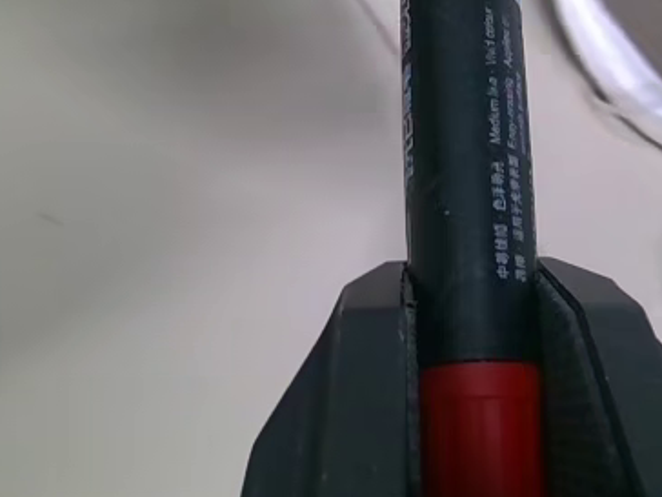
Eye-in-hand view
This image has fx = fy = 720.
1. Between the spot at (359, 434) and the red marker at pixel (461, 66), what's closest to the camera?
spot at (359, 434)
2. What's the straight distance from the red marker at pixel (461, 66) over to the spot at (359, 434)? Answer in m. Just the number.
0.05
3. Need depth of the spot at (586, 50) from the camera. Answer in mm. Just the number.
324
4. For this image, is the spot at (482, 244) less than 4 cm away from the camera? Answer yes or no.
no
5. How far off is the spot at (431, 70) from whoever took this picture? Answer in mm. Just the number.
96
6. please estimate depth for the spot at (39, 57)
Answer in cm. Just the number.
19
